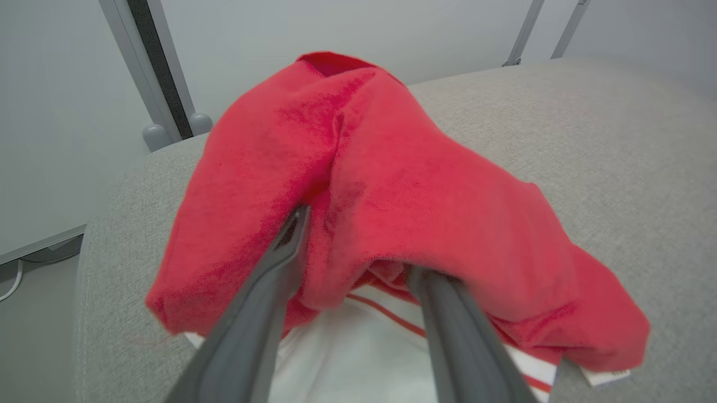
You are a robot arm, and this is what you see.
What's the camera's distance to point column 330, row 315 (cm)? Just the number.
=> 14.6
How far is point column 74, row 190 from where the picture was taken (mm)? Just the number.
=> 466
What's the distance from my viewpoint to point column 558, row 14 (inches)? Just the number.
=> 31.5
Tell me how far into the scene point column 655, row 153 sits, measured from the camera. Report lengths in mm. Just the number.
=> 281
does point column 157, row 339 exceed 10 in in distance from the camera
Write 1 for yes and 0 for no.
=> 0
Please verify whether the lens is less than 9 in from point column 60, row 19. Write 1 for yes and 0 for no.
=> 0
